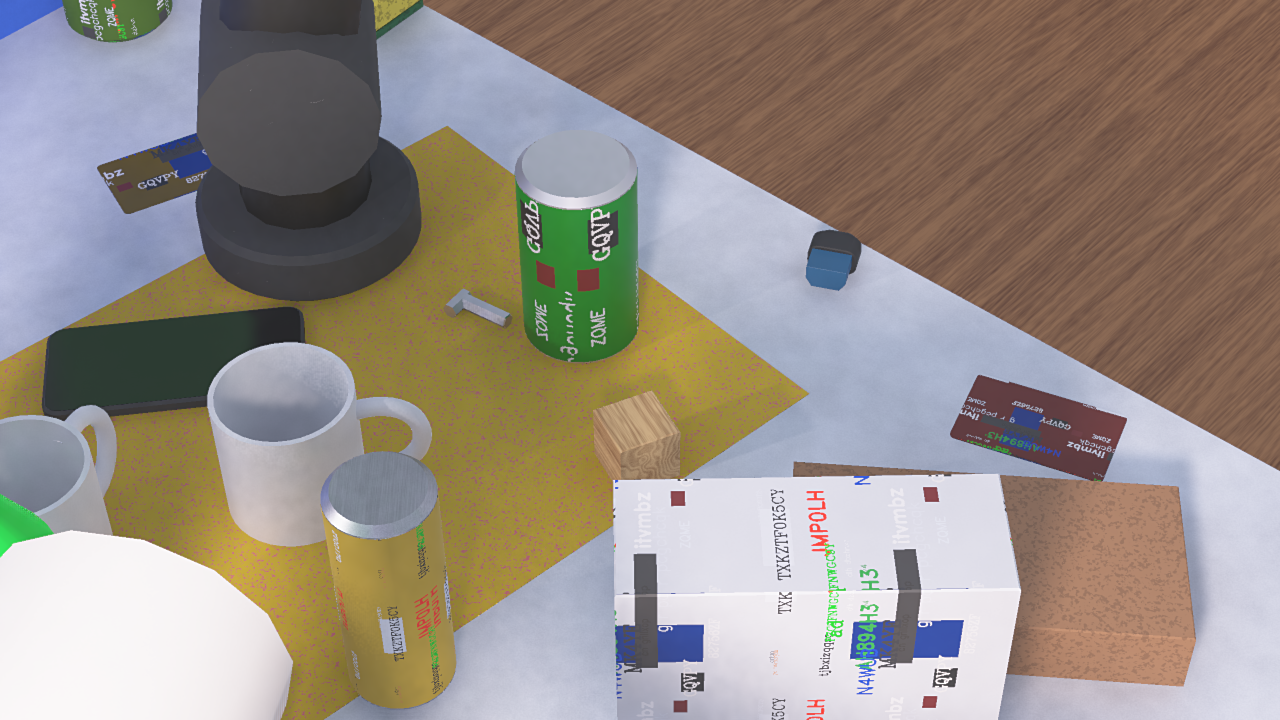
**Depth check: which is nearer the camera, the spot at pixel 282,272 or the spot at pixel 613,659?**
The spot at pixel 613,659.

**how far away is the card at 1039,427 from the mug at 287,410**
~0.409 m.

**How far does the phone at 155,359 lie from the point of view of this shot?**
~1.209 m.

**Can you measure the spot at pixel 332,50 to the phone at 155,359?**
~0.205 m.

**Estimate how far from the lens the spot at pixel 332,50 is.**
~1.154 m.

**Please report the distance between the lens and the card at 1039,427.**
~1.177 m.

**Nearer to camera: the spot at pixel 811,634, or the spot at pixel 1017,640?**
The spot at pixel 811,634.

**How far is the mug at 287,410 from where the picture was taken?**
~1.150 m.

